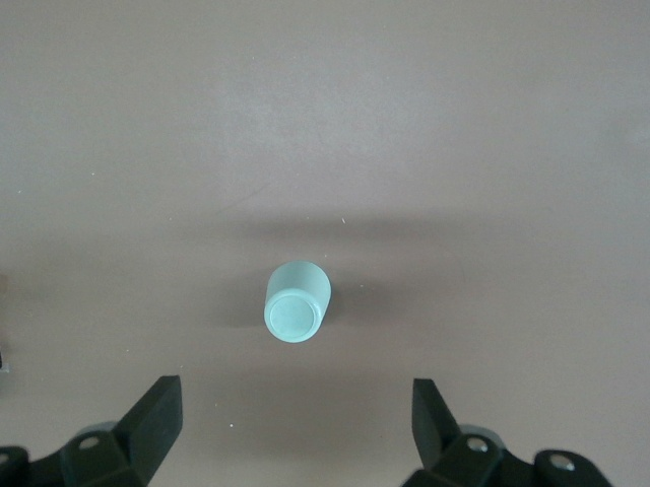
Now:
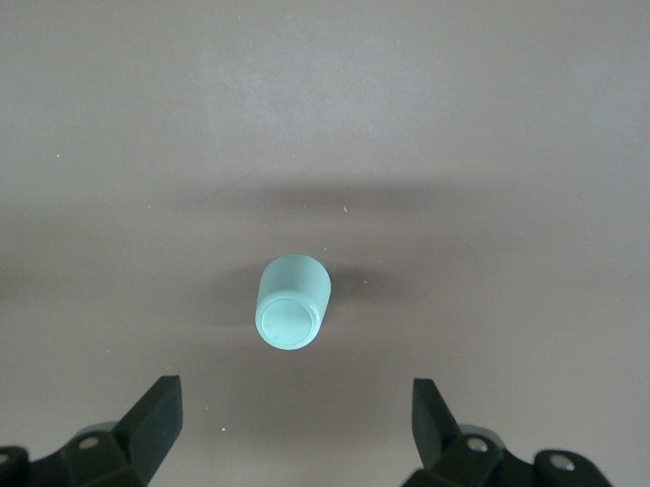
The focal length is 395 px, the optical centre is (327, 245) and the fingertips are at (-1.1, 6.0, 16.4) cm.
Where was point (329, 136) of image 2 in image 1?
[329, 157]
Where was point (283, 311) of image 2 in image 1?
[289, 307]
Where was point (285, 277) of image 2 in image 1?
[292, 277]
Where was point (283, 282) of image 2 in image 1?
[290, 281]
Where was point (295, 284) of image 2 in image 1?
[300, 283]
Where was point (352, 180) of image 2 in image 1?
[350, 195]
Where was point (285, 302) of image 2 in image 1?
[291, 299]
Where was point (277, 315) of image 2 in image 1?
[284, 310]
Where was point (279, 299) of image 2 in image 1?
[286, 296]
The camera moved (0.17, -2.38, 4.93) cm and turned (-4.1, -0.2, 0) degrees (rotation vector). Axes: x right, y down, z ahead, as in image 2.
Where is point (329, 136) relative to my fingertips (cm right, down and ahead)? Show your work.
Same point in image 1: (329, 157)
Lens distortion: small
Without the rotation = (329, 157) rotated by (4.1, 0.2, 0) degrees = (330, 127)
Parallax in y = 127 - 136 = -9 px, too small to triangulate
Estimated depth ≈ 37.7 cm
Right of the camera = (x - centre x) × depth / focal length = (329 - 327) × 37.7 / 395 = 0.2 cm
Down from the camera = (y - centre y) × depth / focal length = (136 - 245) × 37.7 / 395 = -10.4 cm
Offset = (right, down, depth) - fingertips = (0.2, -10.4, 37.7) - (-1.1, 6.0, 16.4) = (1.3, -16.4, 21.3) cm
Would the fingertips close on that exact spot? no
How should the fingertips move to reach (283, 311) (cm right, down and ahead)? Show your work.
Same point in image 1: (289, 307)
Lens distortion: small
Without the rotation = (289, 307) rotated by (4.1, 0.2, 0) degrees = (291, 278)
Parallax in y = 278 - 311 = -33 px
Pixels from centre = 278 - 245 = 33 px
Depth = (focal length × move down - pixels from centre × move ahead) / parallax = (395 × (-2.38) - 33 × 4.93) / (-33) = (-940.1 - 162.69) / (-33) = -1102.79 / (-33) = 33.4 cm
Right of the camera = (x - centre x) × depth / focal length = (283 - 327) × 33.4 / 395 = -3.7 cm
Down from the camera = (y - centre y) × depth / focal length = (311 - 245) × 33.4 / 395 = 5.6 cm
Offset = (right, down, depth) - fingertips = (-3.7, 5.6, 33.4) - (-1.1, 6.0, 16.4) = (-2.6, -0.4, 17.0) cm
Would the fingertips close on that exact spot? no
